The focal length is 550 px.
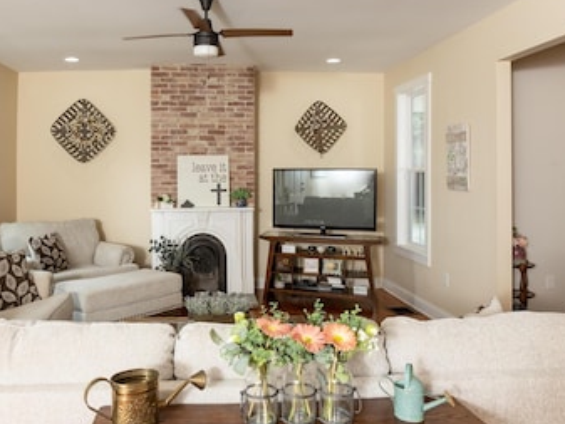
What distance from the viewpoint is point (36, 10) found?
3.58 m

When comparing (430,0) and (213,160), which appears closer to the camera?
(430,0)

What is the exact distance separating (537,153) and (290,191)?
2.32 m

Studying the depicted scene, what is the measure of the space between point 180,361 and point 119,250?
3926 mm

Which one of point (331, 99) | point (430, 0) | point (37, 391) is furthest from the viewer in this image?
point (331, 99)

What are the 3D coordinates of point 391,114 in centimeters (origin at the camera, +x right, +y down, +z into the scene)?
(118, -110, 625)

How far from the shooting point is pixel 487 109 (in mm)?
4307

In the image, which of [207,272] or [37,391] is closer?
[37,391]

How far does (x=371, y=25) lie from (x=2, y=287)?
3.33 metres

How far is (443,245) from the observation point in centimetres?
514

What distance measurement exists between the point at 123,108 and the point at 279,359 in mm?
5045

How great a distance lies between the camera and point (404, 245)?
611 cm

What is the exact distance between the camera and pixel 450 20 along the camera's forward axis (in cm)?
429

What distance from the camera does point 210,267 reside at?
5829mm

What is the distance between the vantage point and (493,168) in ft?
13.9

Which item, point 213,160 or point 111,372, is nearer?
point 111,372

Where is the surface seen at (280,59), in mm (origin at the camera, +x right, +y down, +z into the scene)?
(-33, -1552, 5500)

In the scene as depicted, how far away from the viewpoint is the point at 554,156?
4.93m

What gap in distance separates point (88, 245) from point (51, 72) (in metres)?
2.01

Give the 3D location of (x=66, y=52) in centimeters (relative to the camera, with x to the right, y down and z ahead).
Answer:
(-205, -151, 489)

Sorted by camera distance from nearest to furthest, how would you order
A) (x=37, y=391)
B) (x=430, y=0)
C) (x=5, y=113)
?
(x=37, y=391)
(x=430, y=0)
(x=5, y=113)

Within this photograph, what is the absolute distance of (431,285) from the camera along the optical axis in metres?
5.40

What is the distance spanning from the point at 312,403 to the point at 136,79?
511 cm
